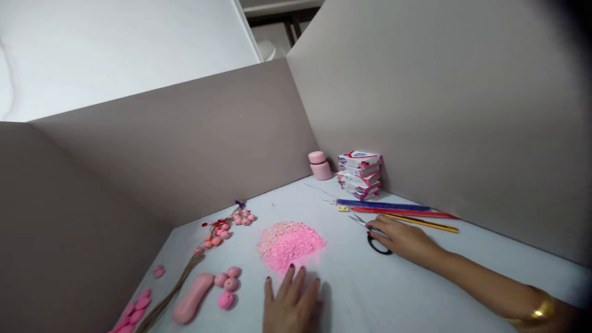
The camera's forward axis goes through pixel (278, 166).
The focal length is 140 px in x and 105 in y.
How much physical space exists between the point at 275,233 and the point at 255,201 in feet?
0.840

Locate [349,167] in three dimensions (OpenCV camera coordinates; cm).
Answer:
(21.7, 0.3, 44.2)

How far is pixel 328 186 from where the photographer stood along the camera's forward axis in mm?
593

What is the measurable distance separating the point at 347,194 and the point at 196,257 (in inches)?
21.16

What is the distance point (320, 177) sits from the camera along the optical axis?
641 millimetres

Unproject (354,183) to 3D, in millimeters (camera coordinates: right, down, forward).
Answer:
(237, 71, 448)

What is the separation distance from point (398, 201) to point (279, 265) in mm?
391

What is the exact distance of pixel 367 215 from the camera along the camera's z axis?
395mm

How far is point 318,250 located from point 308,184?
352 mm

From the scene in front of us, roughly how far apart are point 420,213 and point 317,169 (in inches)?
14.01

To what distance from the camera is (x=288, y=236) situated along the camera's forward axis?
37.8 centimetres

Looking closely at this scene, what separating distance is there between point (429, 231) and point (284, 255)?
32.7 cm

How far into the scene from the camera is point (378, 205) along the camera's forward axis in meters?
0.422

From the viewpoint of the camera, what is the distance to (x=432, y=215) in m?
0.345

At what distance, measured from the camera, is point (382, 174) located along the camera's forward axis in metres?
0.423

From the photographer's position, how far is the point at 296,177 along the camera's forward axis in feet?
2.373

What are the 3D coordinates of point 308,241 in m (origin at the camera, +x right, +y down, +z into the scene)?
(0.073, 0.248, 0.358)

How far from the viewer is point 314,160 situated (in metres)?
0.616
